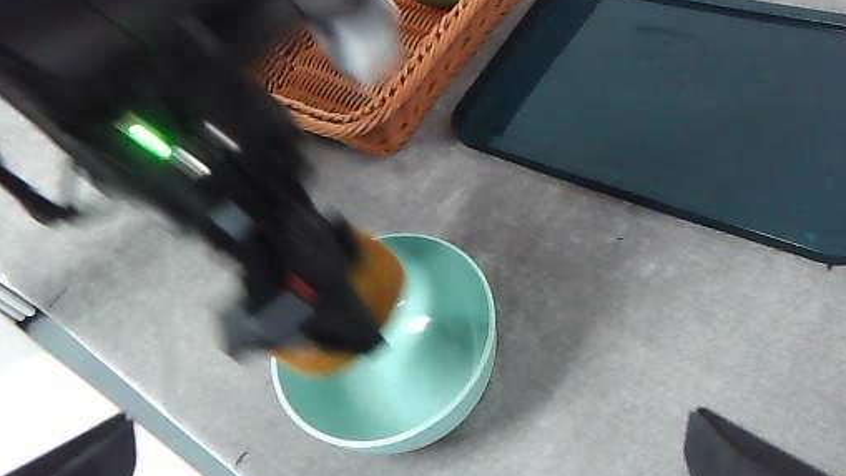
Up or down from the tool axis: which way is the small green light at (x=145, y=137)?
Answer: Up.
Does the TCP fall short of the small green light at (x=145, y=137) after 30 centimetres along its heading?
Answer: No.
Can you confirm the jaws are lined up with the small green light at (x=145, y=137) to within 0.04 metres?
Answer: No.
